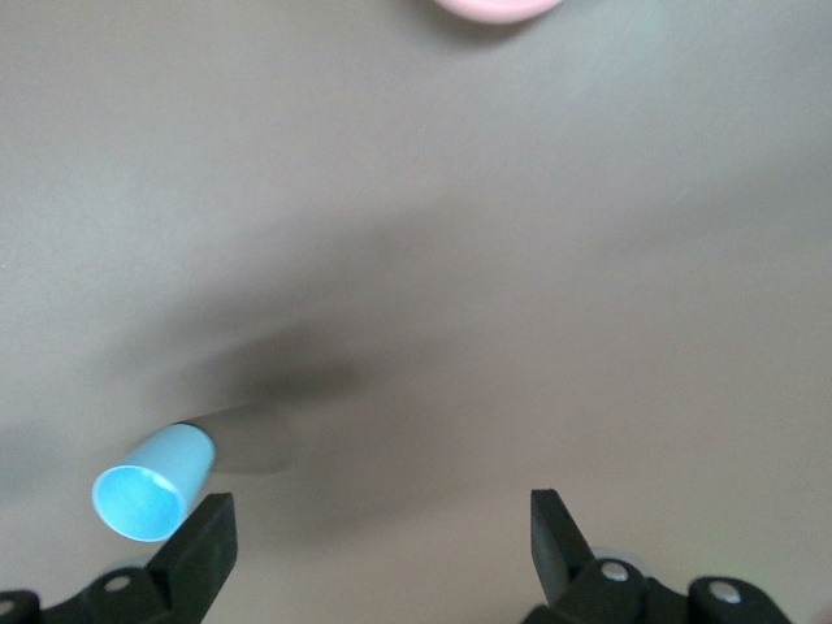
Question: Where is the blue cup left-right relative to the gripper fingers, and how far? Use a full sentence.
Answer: The lateral move that lines the hand up with the blue cup is 21.5 centimetres left.

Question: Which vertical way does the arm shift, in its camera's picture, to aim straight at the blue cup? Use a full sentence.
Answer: To point right at the blue cup, the image-frame shift for the gripper is down.

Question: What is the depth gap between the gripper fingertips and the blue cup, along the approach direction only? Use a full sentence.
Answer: Measured along the approach axis, the fingertips are short of the blue cup by 23.9 centimetres.

